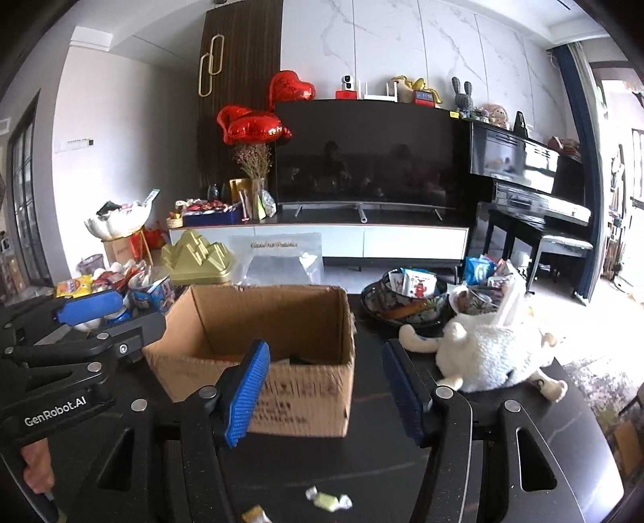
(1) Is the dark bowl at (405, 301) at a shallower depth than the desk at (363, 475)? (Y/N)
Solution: N
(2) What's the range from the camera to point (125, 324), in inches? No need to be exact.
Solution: 4 inches
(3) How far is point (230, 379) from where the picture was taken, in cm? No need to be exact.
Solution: 9 centimetres
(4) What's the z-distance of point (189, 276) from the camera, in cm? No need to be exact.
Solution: 49 centimetres
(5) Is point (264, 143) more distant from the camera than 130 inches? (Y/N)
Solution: N
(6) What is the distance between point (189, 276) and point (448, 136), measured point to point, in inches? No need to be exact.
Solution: 66 inches
